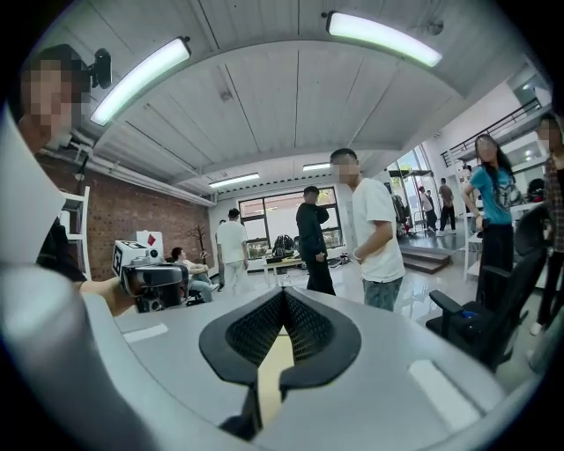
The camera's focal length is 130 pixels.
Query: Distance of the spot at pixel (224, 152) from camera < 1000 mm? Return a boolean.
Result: False
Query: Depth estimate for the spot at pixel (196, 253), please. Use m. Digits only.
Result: 3.517
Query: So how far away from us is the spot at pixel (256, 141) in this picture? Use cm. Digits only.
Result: 218.0
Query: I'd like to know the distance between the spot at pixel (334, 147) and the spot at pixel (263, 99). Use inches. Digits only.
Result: 68.8
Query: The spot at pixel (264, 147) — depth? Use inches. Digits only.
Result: 94.9
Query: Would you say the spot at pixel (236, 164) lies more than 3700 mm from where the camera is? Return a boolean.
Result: False
